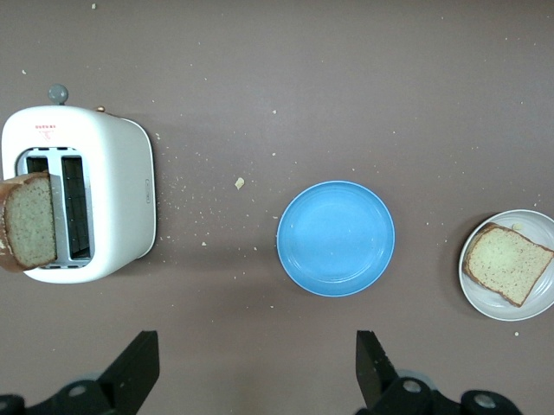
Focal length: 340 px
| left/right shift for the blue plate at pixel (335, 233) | right 10.5 cm |
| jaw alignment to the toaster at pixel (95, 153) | left 21.2 cm, up 11.1 cm |
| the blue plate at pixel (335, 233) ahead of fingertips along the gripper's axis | 41.6 cm |
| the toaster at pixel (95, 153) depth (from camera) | 40.2 cm |
